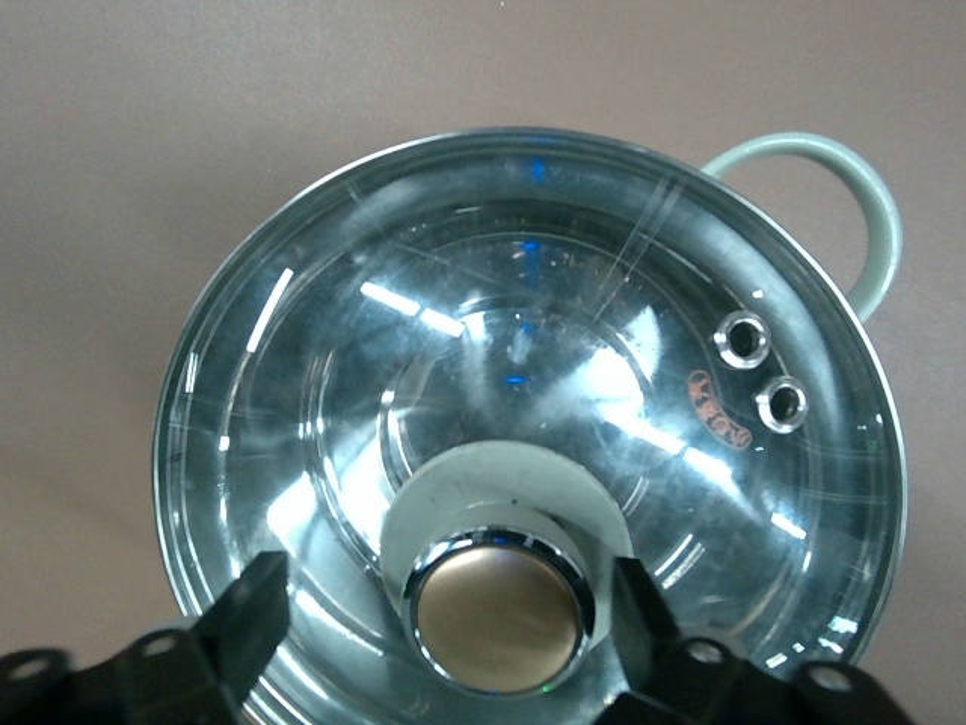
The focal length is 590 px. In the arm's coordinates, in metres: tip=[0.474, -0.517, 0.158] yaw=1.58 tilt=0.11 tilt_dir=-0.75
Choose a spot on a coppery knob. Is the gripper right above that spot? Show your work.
Coppery knob: pixel (503, 613)
Where the gripper would land: (451, 590)
Gap right in the image ≈ 0.015 m
Gap up in the image ≈ 0.005 m (measured in the arm's xy plane; from this camera angle, the point appears below the landing spot)
Image right, in the arm's axes = (cos(yaw), sin(yaw)) = (cos(1.58), sin(1.58)) = (-0.009, 1.000)
Image up, in the arm's axes = (-sin(yaw), cos(yaw)) = (-1.000, -0.009)
Move = gap right · image right + gap up · image up = 0.015 · (-0.009, 1.000) + 0.005 · (-1.000, -0.009) = (-0.005, 0.015) m
New position = tip + move = (0.474, -0.517) + (-0.005, 0.015) = (0.469, -0.502) m
Length of the move = √((-0.005)² + 0.015²) = 0.016 m
Lined up (within 0.02 m)? 0.016 < 0.02, so yes
